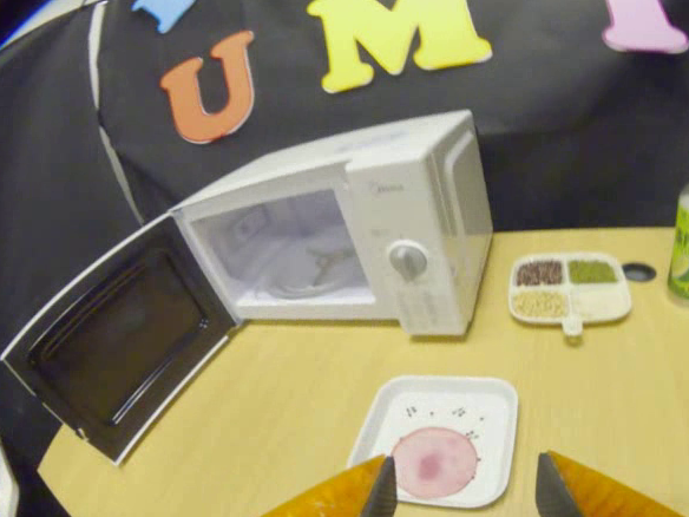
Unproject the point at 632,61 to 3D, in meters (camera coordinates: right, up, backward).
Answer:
(0.455, 0.438, -0.437)

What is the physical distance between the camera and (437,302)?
405mm

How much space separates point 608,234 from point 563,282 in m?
0.21

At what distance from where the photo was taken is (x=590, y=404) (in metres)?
0.27

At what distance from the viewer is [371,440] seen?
33.5cm

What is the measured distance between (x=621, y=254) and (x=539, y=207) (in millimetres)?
230

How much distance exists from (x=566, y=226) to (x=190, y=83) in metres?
1.00

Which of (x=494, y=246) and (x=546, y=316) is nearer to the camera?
(x=546, y=316)

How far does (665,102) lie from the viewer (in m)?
0.44

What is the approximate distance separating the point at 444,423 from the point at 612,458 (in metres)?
0.17

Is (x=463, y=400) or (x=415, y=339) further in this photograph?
(x=415, y=339)

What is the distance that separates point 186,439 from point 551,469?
49.3 cm

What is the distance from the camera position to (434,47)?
1.980 ft

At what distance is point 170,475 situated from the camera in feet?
1.26

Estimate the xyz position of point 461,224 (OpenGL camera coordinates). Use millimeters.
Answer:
(133, 46, -419)

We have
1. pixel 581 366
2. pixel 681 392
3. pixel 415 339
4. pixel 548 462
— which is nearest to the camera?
pixel 548 462

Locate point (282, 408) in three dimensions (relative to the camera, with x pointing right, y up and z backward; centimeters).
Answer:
(-8.7, -20.4, -43.2)

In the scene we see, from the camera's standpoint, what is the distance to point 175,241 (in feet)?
1.80

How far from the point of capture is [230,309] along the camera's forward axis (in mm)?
635

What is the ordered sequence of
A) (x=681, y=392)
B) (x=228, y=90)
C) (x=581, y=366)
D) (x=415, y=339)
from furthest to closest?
1. (x=228, y=90)
2. (x=415, y=339)
3. (x=581, y=366)
4. (x=681, y=392)

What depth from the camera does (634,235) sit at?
50.5 centimetres

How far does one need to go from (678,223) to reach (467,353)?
12.41 inches

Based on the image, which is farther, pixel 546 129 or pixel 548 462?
pixel 546 129
